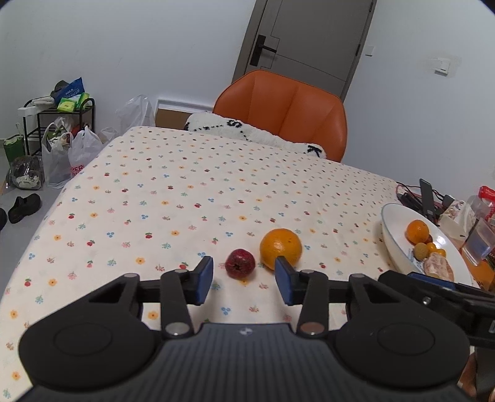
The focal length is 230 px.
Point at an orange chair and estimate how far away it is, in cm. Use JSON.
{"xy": [283, 108], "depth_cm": 77.7}
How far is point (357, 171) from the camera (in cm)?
53.5
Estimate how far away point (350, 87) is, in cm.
151.0
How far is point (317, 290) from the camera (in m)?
0.085
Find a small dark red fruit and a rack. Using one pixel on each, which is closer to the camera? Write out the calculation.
Small dark red fruit: at (240, 268), depth ≈ 18.3 cm
Rack: at (80, 118), depth ≈ 117.6 cm
Depths: 18.3 < 117.6
Closer to the camera: small dark red fruit
